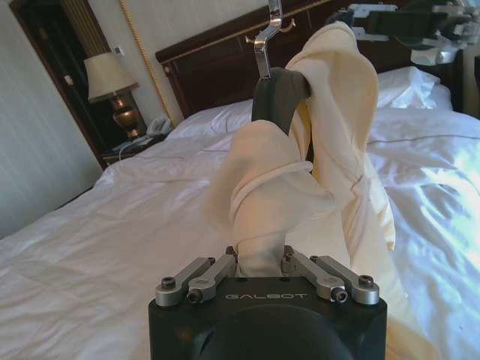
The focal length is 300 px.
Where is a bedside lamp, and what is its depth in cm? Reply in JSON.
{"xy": [109, 80], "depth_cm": 237.8}
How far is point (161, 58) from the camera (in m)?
2.301
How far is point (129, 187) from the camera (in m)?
1.489
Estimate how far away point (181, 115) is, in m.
2.581
